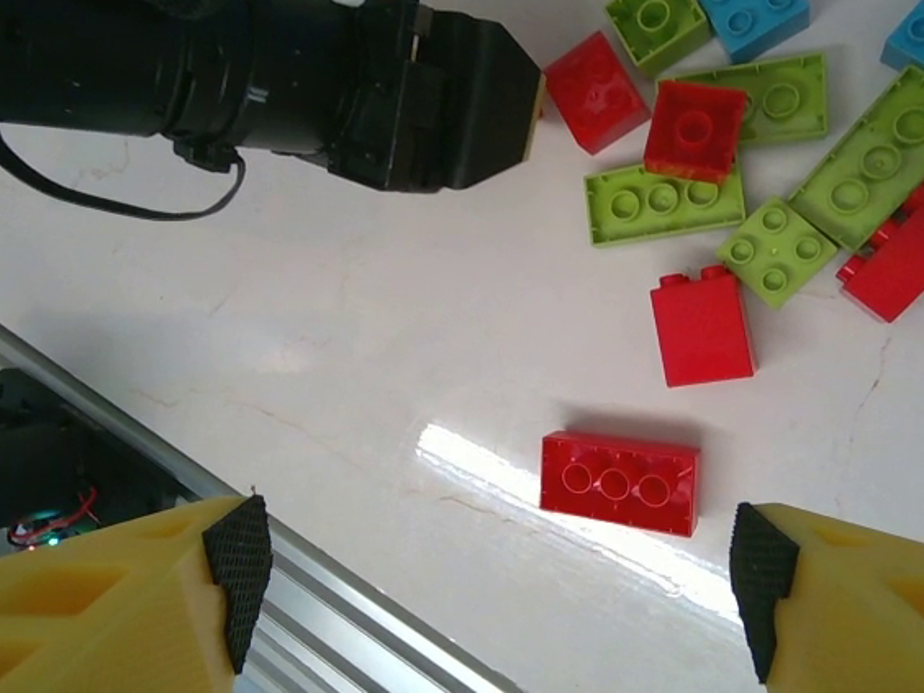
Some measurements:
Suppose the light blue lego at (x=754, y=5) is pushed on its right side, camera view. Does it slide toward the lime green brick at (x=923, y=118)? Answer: no
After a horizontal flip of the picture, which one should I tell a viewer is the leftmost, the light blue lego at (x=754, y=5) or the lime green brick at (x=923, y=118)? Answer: the lime green brick
